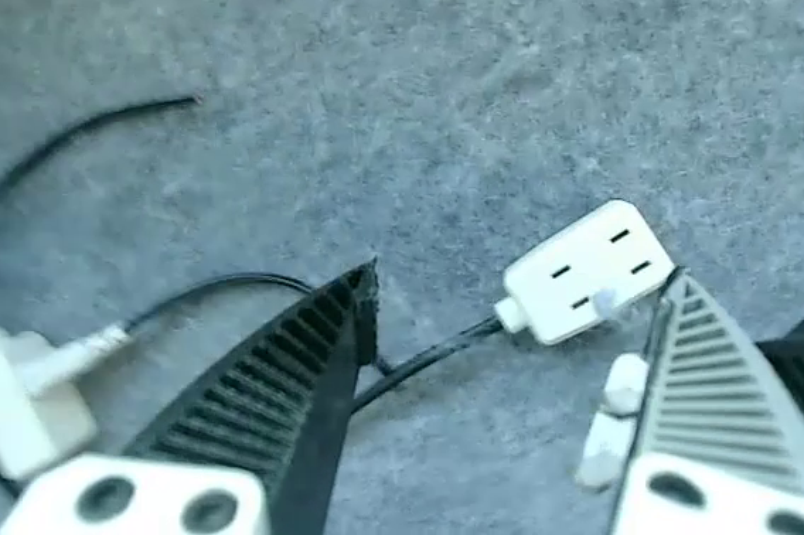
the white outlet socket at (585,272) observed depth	22 cm
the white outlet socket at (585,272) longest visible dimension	6 cm
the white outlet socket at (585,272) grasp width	3 cm
